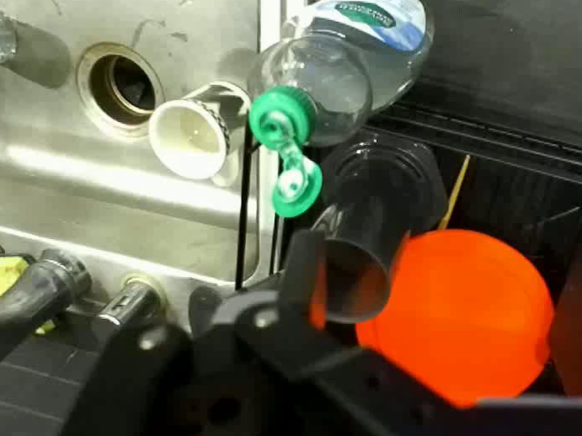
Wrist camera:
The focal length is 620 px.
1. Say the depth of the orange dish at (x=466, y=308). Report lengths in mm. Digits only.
476
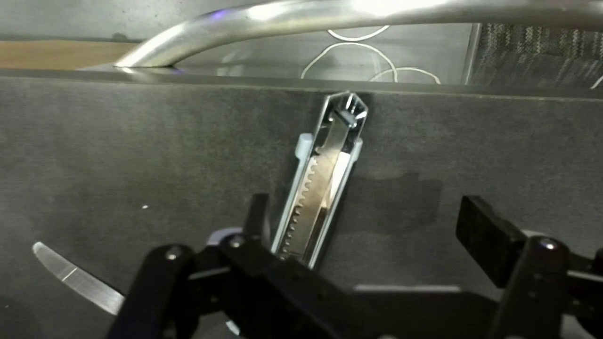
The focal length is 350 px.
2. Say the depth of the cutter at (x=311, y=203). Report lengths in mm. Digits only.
192
